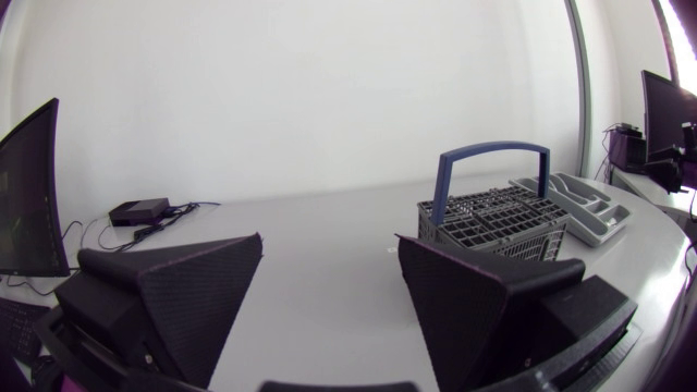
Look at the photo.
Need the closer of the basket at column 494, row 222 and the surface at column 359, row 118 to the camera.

the basket at column 494, row 222

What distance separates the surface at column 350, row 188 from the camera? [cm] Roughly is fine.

83 cm

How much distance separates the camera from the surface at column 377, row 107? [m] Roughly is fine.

0.77 m

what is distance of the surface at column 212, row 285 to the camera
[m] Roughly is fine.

0.06 m

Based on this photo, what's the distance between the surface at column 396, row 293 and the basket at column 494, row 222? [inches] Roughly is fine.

7 in

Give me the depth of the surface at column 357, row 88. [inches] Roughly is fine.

29 in

